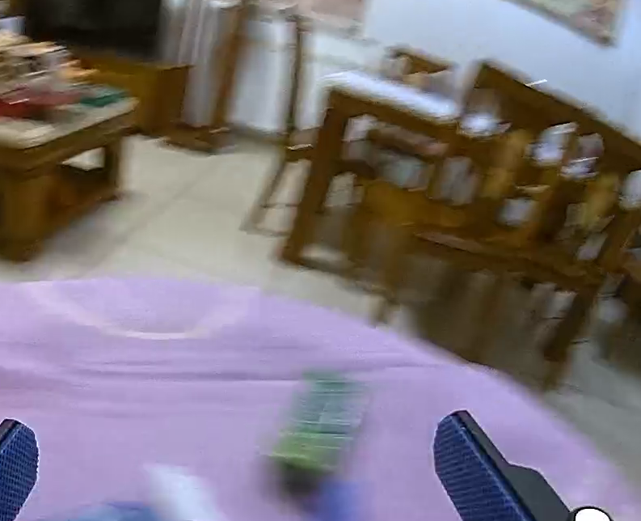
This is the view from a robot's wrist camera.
### Is the spot at pixel (x=148, y=242) nearer the camera than the green packet, or is it the reverse? Answer in a sentence.
Of the spot at pixel (x=148, y=242) and the green packet, the shallower in depth is the green packet.

### How far does the purple cloth seen at (x=118, y=374) lie from the point of view of this shot? Answer in a sentence.
The purple cloth seen at (x=118, y=374) sits 0.26 m from the camera.

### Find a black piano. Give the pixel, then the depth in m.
This image doesn't seem to have a black piano in it.

